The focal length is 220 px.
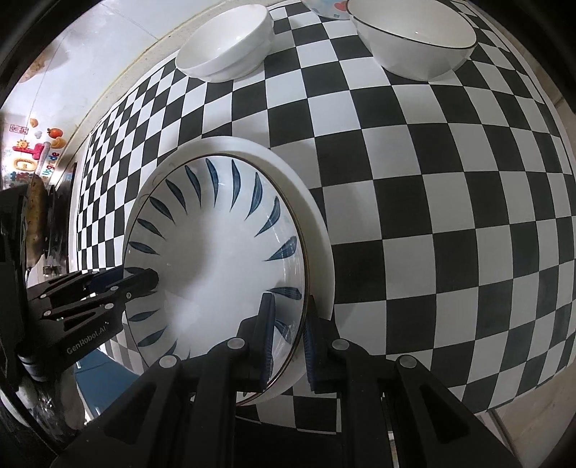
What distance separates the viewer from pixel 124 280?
14.2 centimetres

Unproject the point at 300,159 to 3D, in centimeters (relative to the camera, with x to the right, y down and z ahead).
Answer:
(0.9, -6.6, 16.4)

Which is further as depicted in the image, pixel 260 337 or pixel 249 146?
pixel 249 146

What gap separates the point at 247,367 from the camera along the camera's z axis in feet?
0.229

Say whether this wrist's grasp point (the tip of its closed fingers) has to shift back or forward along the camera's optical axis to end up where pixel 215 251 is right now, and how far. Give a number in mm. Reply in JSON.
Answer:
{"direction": "forward", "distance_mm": 33}

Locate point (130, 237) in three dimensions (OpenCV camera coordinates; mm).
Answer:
(-147, -6, 169)

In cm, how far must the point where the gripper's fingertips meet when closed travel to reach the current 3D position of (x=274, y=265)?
2.7

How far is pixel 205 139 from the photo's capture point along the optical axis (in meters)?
0.141

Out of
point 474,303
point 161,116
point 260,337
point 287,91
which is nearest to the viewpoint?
point 260,337

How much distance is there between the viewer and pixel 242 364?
7.1 cm

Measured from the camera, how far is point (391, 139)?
142 mm

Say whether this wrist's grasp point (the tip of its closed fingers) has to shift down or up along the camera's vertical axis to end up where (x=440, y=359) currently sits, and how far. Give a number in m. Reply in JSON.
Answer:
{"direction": "down", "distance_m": 0.053}

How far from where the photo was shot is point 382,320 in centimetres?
14.4

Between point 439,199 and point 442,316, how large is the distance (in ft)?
0.280

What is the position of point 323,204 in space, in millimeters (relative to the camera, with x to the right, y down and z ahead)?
(25, -29, 158)

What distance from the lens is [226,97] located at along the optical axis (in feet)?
0.621

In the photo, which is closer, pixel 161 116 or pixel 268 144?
pixel 268 144

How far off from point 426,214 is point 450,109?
0.099 metres

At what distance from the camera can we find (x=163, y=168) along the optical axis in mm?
158

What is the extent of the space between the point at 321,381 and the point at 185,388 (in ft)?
0.159

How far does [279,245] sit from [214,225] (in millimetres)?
58

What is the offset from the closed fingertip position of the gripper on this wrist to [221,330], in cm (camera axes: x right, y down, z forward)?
(-5.2, 2.9, 2.6)

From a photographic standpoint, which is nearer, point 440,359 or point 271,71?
point 440,359

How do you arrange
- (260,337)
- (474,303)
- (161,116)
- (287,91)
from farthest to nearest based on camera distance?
(161,116) > (287,91) > (474,303) > (260,337)

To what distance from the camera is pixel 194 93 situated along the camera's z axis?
8.14 inches

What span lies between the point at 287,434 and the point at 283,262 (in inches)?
7.05

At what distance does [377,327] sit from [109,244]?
1.184ft
